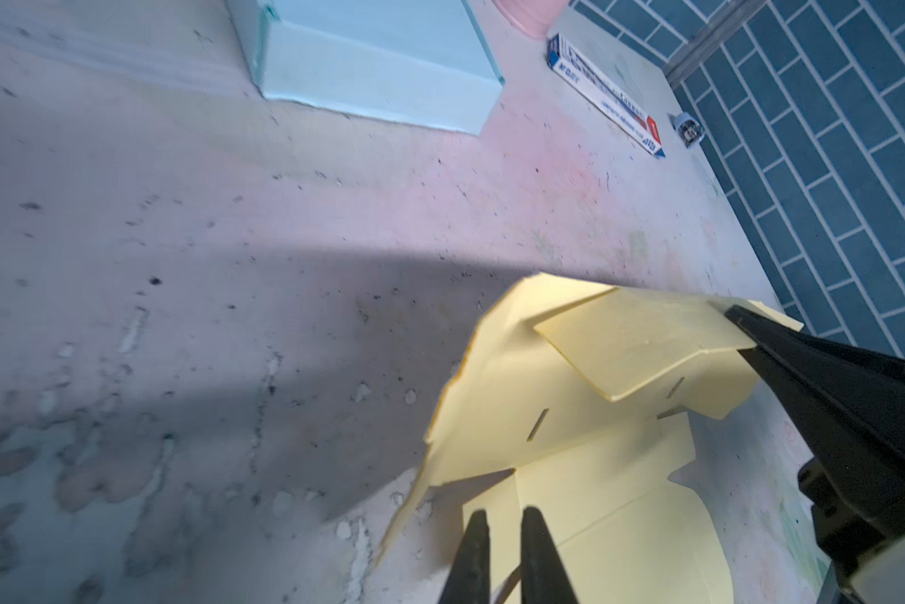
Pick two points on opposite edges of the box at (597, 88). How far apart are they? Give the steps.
Physical span ≈ 19.4 cm
Edges: (547, 44), (661, 144)
Span in the image = √((661 - 547)² + (144 - 44)²) = 152 px
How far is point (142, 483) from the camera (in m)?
0.123
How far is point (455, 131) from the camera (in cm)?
28.6
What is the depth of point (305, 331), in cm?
17.0
